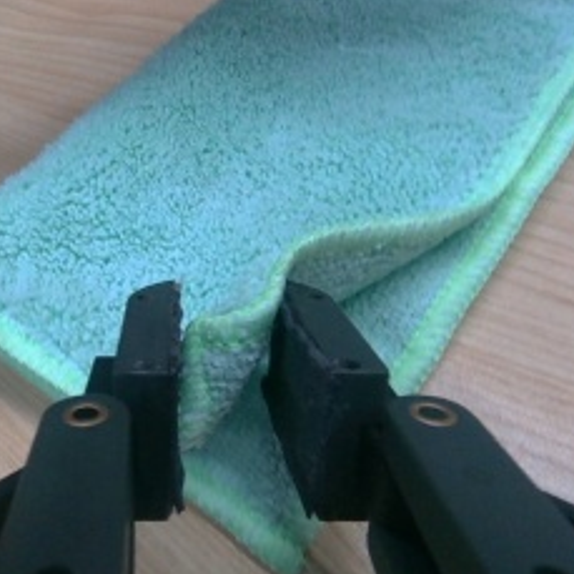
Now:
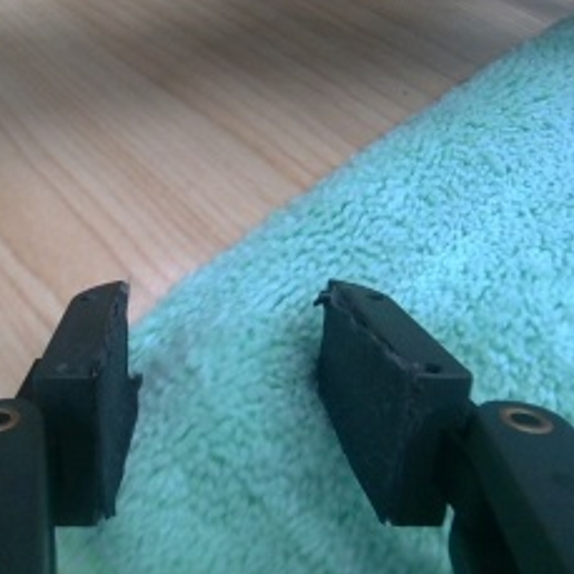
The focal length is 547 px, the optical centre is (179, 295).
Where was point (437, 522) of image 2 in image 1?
on the gripper
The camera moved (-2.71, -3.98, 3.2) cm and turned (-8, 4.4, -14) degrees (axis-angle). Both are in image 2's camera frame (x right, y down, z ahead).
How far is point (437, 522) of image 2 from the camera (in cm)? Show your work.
Match in image 1: it moves with the camera, so can't triangulate
Estimated depth ≈ 7.3 cm
